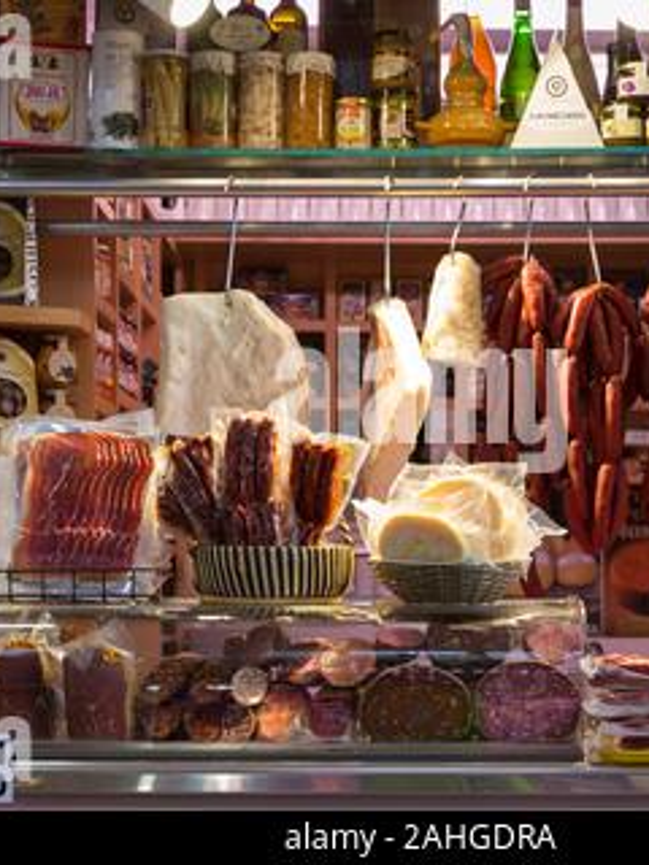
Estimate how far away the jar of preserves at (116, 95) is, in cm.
382.2
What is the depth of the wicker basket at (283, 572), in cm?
288.1
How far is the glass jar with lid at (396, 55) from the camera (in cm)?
388.9
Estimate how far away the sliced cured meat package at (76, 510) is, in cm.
300.6
